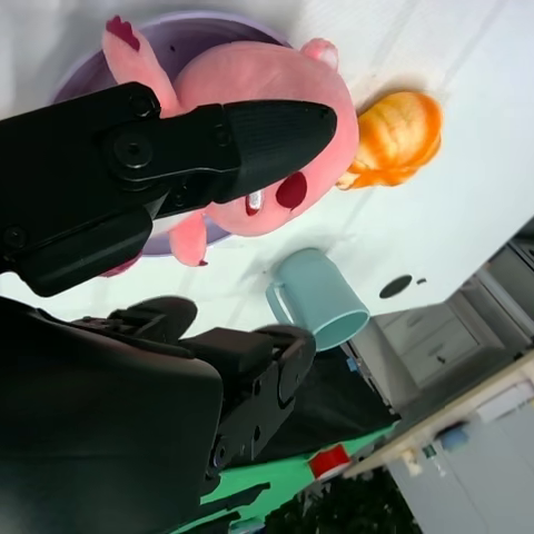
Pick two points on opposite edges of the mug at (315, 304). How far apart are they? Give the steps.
Real size ~ 11.3 cm
Endpoints: (284, 260), (342, 342)
Size in pixels = sqrt((342 - 284)**2 + (342 - 260)**2) = 100 px
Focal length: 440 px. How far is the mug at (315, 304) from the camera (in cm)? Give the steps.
Depth = focal length * real size / size in pixels = 440 * 11.3 / 100 = 49.7 cm
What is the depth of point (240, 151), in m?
0.094
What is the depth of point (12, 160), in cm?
7.2
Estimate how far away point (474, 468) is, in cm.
202.8
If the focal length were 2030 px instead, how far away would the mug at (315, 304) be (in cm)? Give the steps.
Depth = focal length * real size / size in pixels = 2030 * 11.3 / 100 = 229.4 cm
